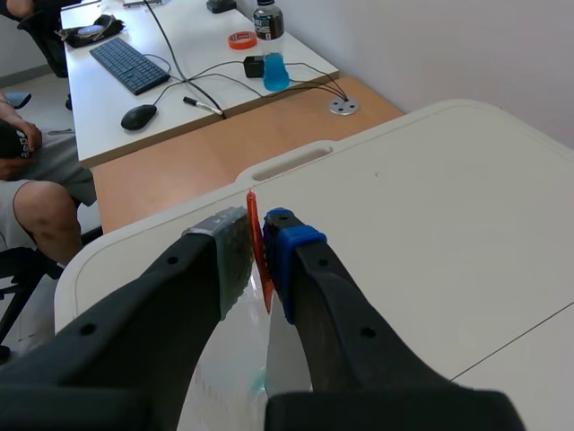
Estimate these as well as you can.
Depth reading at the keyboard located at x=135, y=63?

I'd say 106.8 centimeters.

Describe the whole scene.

A dark gripper with blue and grey wrapped fingertips holds a thin orange-red item above a pale table. Behind it are a brown surface and a white desk with a keyboard, a mouse, cables and a bottle. A person in shorts is seated at the left edge.

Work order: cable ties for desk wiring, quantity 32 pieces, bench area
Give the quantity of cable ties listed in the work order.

32 pieces

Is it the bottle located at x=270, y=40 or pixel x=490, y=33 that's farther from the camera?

The bottle located at x=270, y=40 is the more distant one.

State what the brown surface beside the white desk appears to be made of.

Wood or wood-effect laminate

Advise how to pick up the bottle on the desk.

Grip it gently around the middle, keeping it upright

